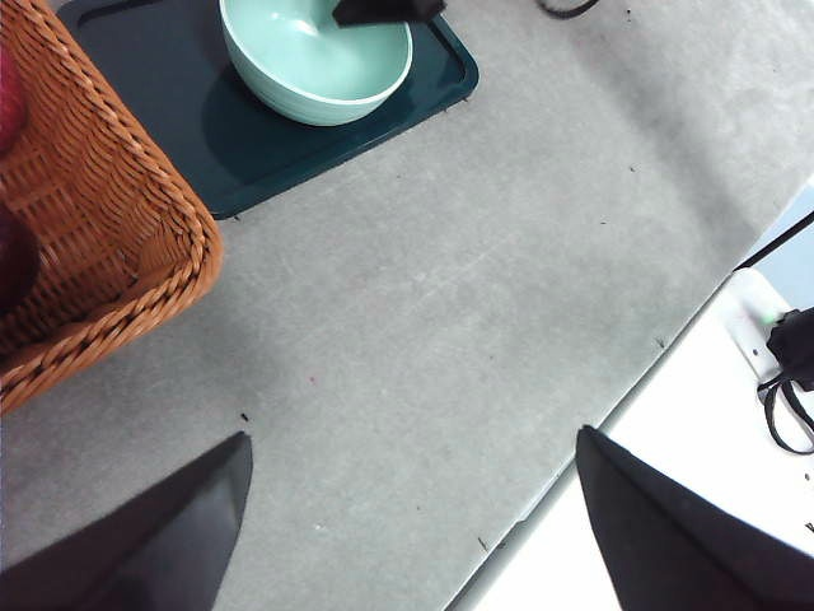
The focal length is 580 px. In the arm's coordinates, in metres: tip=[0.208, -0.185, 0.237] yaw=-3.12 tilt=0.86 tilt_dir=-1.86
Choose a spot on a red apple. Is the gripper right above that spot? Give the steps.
Red apple: pixel (13, 96)
Where the gripper would land: (283, 528)
Offset right in the picture ≈ -0.153 m
Offset up in the picture ≈ 0.180 m
Picture right, in the arm's axes = (cos(yaw), sin(yaw)) = (cos(-3.12), sin(-3.12)) = (-1.000, -0.022)
Picture up, in the arm's axes = (-sin(yaw), cos(yaw)) = (0.022, -1.000)
Move = offset right × picture right + offset up × picture up = -0.153 × (-1.000, -0.022) + 0.180 × (0.022, -1.000) = (0.157, -0.177) m
New position = tip + move = (0.208, -0.185) + (0.157, -0.177) = (0.365, -0.362) m
Length of the move = √(0.157² + (-0.177)²) = 0.237 m
Lined up (within 0.02 m)? 0.237 ≥ 0.02, so no
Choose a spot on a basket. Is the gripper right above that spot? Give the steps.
Basket: pixel (131, 251)
Where the gripper would land: (283, 528)
Offset right in the picture ≈ -0.097 m
Offset up in the picture ≈ 0.134 m
Picture right, in the arm's axes = (cos(yaw), sin(yaw)) = (cos(-3.12), sin(-3.12)) = (-1.000, -0.022)
Picture up, in the arm's axes = (-sin(yaw), cos(yaw)) = (0.022, -1.000)
Move = offset right × picture right + offset up × picture up = -0.097 × (-1.000, -0.022) + 0.134 × (0.022, -1.000) = (0.100, -0.132) m
New position = tip + move = (0.208, -0.185) + (0.100, -0.132) = (0.308, -0.317) m
Length of the move = √(0.100² + (-0.132)²) = 0.166 m
Lined up (within 0.02 m)? 0.166 ≥ 0.02, so no
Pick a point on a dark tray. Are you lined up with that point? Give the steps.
Dark tray: pixel (159, 50)
Where the gripper would land: (283, 528)
Offset right in the picture ≈ -0.109 m
Offset up in the picture ≈ 0.284 m
Picture right, in the arm's axes = (cos(yaw), sin(yaw)) = (cos(-3.12), sin(-3.12)) = (-1.000, -0.022)
Picture up, in the arm's axes = (-sin(yaw), cos(yaw)) = (0.022, -1.000)
Move = offset right × picture right + offset up × picture up = -0.109 × (-1.000, -0.022) + 0.284 × (0.022, -1.000) = (0.115, -0.282) m
New position = tip + move = (0.208, -0.185) + (0.115, -0.282) = (0.323, -0.467) m
Length of the move = √(0.115² + (-0.282)²) = 0.305 m
Lined up (within 0.02 m)? 0.305 ≥ 0.02, so no
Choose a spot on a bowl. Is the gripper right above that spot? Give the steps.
Bowl: pixel (323, 73)
Where the gripper would land: (283, 528)
Offset right in the picture ≈ -0.005 m (as if seen from straight overhead; perspective puts the point's pixel right of the landing spot)
Offset up in the picture ≈ 0.299 m
Picture right, in the arm's axes = (cos(yaw), sin(yaw)) = (cos(-3.12), sin(-3.12)) = (-1.000, -0.022)
Picture up, in the arm's axes = (-sin(yaw), cos(yaw)) = (0.022, -1.000)
Move = offset right × picture right + offset up × picture up = -0.005 × (-1.000, -0.022) + 0.299 × (0.022, -1.000) = (0.012, -0.299) m
New position = tip + move = (0.208, -0.185) + (0.012, -0.299) = (0.220, -0.484) m
Length of the move = √(0.012² + (-0.299)²) = 0.299 m
Lined up (within 0.02 m)? 0.299 ≥ 0.02, so no
